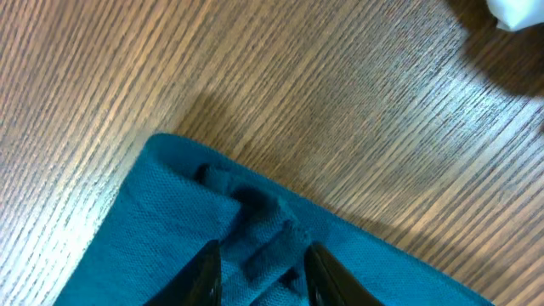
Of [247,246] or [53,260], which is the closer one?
[247,246]

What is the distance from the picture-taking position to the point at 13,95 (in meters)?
0.11

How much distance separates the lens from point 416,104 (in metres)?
0.11

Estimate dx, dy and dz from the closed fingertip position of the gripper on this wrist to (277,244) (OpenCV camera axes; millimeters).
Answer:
(3, -2, 3)

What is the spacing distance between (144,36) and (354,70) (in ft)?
0.27

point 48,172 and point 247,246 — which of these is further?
point 48,172

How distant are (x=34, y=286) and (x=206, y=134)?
11.9 cm

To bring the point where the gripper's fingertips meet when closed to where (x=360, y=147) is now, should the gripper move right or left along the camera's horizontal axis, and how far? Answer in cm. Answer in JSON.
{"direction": "right", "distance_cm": 3.8}

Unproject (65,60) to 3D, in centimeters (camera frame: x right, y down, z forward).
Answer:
(-8.1, -3.6, 10.8)

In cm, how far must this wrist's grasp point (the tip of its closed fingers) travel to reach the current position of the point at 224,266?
1.8

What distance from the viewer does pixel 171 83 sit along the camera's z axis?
109 millimetres

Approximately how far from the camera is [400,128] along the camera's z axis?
0.11 metres

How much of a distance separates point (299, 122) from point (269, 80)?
0.02 meters

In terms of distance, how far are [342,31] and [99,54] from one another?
3.72 inches

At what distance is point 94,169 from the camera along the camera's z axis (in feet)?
0.39

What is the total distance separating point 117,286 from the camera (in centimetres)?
11.6

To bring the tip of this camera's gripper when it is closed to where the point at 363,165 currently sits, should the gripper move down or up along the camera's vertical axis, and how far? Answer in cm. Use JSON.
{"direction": "up", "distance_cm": 2.9}

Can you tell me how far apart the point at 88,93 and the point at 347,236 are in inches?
4.81

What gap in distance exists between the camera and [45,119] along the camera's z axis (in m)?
0.11

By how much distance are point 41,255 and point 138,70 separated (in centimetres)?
10.3

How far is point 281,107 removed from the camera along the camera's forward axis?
0.11 metres

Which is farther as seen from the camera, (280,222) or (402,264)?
(402,264)

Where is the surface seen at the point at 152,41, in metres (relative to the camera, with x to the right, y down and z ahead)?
(-0.045, -0.043, 0.105)

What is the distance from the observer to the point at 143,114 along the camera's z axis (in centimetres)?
11.3

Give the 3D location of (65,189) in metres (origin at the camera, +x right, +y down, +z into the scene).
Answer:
(-0.091, 0.017, 0.122)
